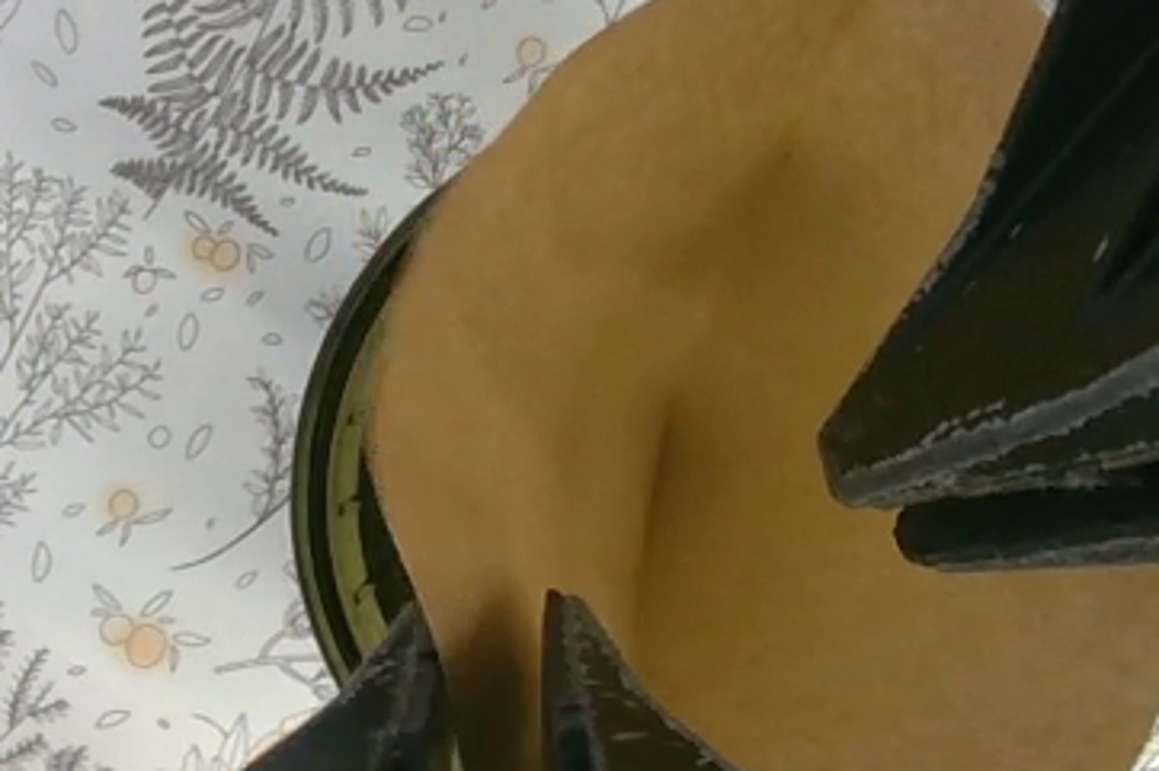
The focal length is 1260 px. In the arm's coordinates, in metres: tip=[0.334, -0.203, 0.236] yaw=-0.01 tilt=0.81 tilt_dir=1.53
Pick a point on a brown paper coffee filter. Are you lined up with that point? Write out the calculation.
Brown paper coffee filter: pixel (651, 286)
Where the gripper would land, going straight down: (469, 488)
Error right in the image ≈ 0.021 m
Error up in the image ≈ 0.041 m
Image right, in the arm's axes = (cos(yaw), sin(yaw)) = (cos(-0.01), sin(-0.01)) = (1.000, -0.010)
Image up, in the arm's axes = (-sin(yaw), cos(yaw)) = (0.010, 1.000)
Move = error right × image right + error up × image up = 0.021 × (1.000, -0.010) + 0.041 × (0.010, 1.000) = (0.021, 0.041) m
New position = tip + move = (0.334, -0.203) + (0.021, 0.041) = (0.355, -0.162) m
Distance to move = √(0.021² + 0.041²) = 0.046 m
Lined up (within 0.02 m)? 0.046 ≥ 0.02, so no
